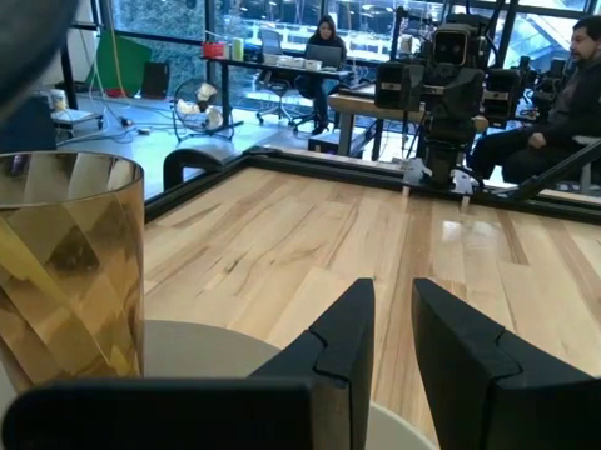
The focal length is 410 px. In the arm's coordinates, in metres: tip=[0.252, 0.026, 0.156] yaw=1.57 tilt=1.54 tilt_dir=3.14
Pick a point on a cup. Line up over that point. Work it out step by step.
Cup: pixel (53, 341)
Going straight down, the gripper lands: below the image
Gap right in the image: about -0.152 m
Gap up in the image: about 0.064 m
Image right, in the arm's axes = (cos(yaw), sin(yaw)) = (cos(1.57), sin(1.57)) = (0.001, 1.000)
Image up, in the arm's axes = (-sin(yaw), cos(yaw)) = (-1.000, 0.001)
Move = gap right * image right + gap up * image up = -0.152 * (0.001, 1.000) + 0.064 * (-1.000, 0.001) = (-0.064, -0.152) m
New position = tip + move = (0.252, 0.026) + (-0.064, -0.152) = (0.188, -0.126) m
Distance to move = sqrt((-0.064)^2 + (-0.152)^2) = 0.165 m
Lined up before the move (within 0.02 m)? 0.165 >= 0.02, so no
